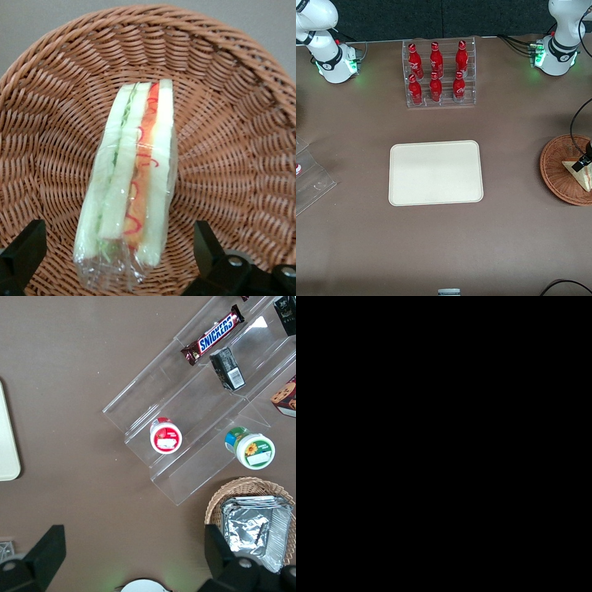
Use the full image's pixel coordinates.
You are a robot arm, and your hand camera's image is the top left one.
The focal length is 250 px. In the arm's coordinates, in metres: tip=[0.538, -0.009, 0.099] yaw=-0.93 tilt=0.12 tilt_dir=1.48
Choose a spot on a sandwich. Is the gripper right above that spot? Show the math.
Sandwich: pixel (128, 186)
Spot straight below the gripper: (122, 224)
Gap right in the picture ≈ 0.006 m
Gap up in the picture ≈ 0.028 m
Picture right, in the arm's axes = (cos(yaw), sin(yaw)) = (cos(-0.93), sin(-0.93)) = (0.598, -0.802)
Picture up, in the arm's axes = (-sin(yaw), cos(yaw)) = (0.802, 0.598)
Move = gap right × picture right + gap up × picture up = 0.006 × (0.598, -0.802) + 0.028 × (0.802, 0.598) = (0.026, 0.012) m
Target = tip + move = (0.538, -0.009) + (0.026, 0.012) = (0.564, 0.003) m
Length of the move = √(0.026² + 0.012²) = 0.029 m
Lined up (within 0.02 m)? 0.029 ≥ 0.02, so no
